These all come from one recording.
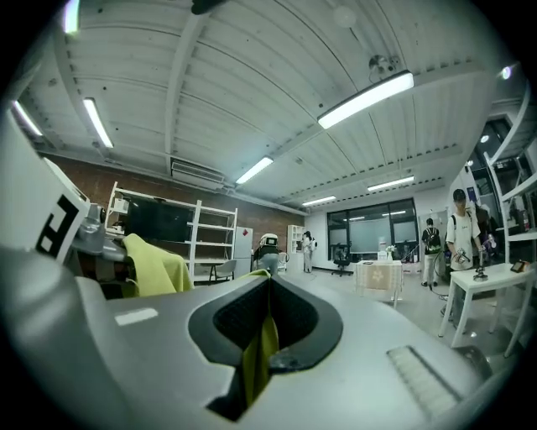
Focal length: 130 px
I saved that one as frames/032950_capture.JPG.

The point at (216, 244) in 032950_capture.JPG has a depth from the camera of 2.8 meters.
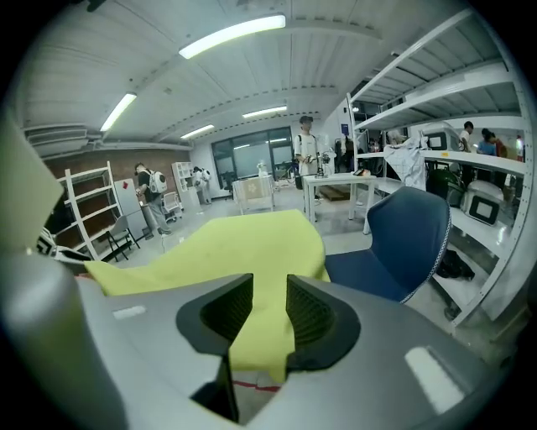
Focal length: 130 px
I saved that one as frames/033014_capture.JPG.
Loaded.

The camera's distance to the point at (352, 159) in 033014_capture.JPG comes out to 3.8 meters.
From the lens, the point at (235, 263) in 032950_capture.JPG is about 2.3 meters away.
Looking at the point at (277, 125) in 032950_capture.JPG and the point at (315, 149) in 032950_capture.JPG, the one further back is the point at (315, 149) in 032950_capture.JPG.
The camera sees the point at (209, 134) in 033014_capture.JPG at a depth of 4.2 meters.
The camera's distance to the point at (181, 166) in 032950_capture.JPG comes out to 2.3 meters.
